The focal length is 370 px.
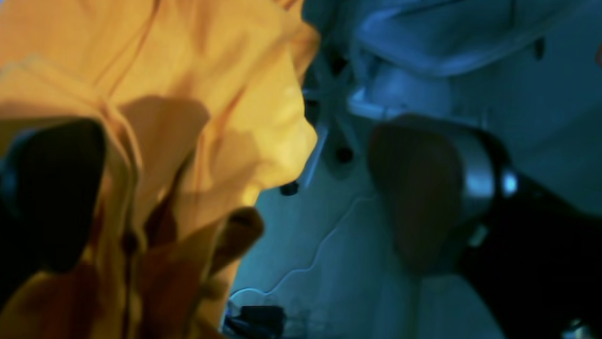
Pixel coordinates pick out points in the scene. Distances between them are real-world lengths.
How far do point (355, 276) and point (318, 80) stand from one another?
103.9 centimetres

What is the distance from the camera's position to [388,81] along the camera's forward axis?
1117mm

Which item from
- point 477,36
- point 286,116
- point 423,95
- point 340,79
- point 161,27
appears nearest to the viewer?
point 161,27

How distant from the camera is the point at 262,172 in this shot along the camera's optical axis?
8.35 inches

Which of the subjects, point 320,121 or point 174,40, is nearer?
point 174,40

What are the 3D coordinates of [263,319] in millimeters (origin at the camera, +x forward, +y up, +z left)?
(1421, -581, 150)

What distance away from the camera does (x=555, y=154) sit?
204.0 centimetres

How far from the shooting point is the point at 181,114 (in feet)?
0.57

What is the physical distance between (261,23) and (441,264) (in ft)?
0.49

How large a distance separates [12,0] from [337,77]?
153.1 cm

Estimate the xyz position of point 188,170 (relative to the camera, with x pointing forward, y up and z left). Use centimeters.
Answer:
(18.4, -0.1, 5.8)

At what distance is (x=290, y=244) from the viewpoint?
157.3cm

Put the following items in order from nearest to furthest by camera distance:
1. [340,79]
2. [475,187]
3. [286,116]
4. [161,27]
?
[475,187]
[161,27]
[286,116]
[340,79]

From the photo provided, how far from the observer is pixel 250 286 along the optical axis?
1.40 meters

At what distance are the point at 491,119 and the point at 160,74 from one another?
954mm

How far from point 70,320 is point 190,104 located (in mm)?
107

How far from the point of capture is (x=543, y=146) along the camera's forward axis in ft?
6.76

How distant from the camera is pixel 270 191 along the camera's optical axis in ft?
4.83

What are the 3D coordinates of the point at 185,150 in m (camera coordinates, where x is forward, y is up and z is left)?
(0.176, 0.009, 0.058)

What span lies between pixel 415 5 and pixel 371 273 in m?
1.40

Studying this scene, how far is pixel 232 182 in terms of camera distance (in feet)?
0.66

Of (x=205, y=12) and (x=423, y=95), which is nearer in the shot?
(x=205, y=12)
